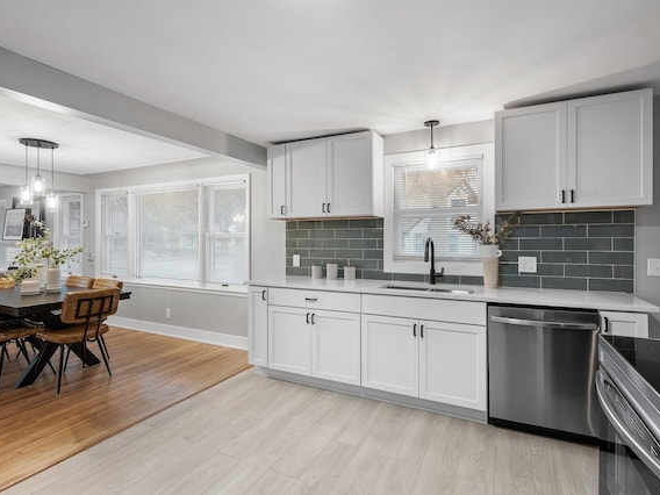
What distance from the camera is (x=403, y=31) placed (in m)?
1.83

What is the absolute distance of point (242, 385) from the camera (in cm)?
335

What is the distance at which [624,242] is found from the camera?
269cm

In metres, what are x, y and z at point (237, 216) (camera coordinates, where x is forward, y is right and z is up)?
(4.59, -1.14, 0.38)

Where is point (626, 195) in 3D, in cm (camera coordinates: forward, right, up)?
(244, 195, 34)

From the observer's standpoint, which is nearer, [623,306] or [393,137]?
[623,306]

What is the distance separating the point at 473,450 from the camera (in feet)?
7.59

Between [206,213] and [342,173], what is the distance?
2179mm

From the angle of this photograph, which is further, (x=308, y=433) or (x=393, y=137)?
(x=393, y=137)

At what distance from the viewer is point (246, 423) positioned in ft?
8.66

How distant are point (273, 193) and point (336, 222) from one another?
2.33 ft

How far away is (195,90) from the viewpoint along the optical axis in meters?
2.55

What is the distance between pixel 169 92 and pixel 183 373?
100 inches

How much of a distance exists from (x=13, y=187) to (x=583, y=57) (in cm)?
866

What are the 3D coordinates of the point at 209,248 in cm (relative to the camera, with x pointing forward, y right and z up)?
(478, -154, -1)

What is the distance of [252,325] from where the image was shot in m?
3.56

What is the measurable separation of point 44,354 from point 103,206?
295cm

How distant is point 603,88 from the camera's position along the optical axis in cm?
245

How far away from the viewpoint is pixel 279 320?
3.40m

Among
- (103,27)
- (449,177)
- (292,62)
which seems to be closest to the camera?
(103,27)

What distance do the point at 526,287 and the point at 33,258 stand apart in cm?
489

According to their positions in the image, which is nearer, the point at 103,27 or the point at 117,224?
the point at 103,27

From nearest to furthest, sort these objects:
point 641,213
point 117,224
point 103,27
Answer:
point 103,27
point 641,213
point 117,224
